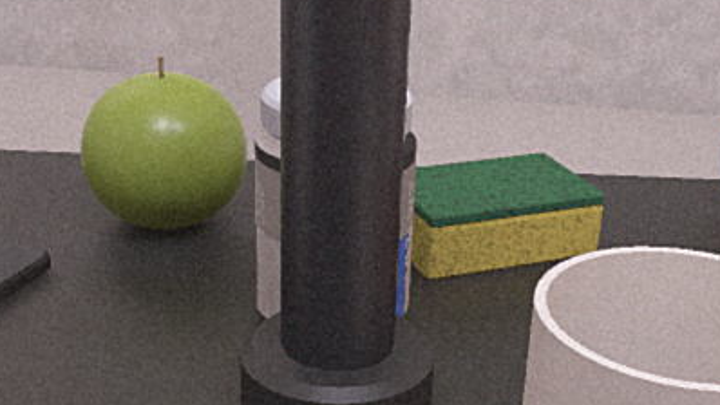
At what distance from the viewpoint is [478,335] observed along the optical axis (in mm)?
512

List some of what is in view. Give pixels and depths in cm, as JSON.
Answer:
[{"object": "sponge", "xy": [502, 216], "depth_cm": 55.8}]

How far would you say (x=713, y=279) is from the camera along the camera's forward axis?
36.0 centimetres

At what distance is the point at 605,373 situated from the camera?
29.8 cm

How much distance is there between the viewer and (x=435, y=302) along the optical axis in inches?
21.19

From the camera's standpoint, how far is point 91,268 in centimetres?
56.0
